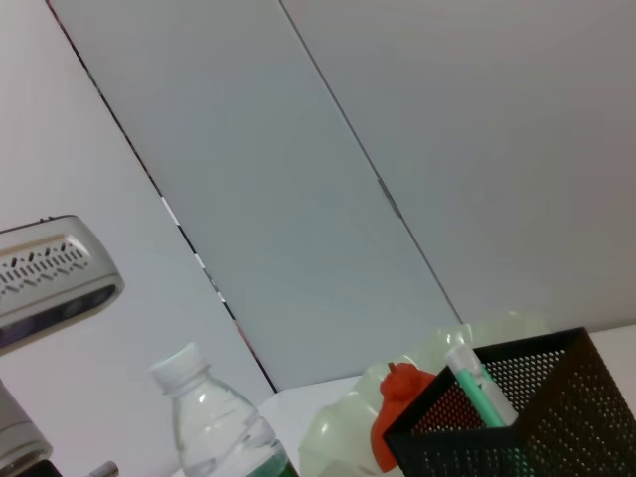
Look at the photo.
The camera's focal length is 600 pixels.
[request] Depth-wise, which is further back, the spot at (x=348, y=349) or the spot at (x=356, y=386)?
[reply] The spot at (x=348, y=349), I'd say.
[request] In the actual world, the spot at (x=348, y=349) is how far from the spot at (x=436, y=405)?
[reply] I'd say 0.512 metres.
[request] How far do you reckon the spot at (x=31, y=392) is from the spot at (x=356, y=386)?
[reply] approx 0.468 metres
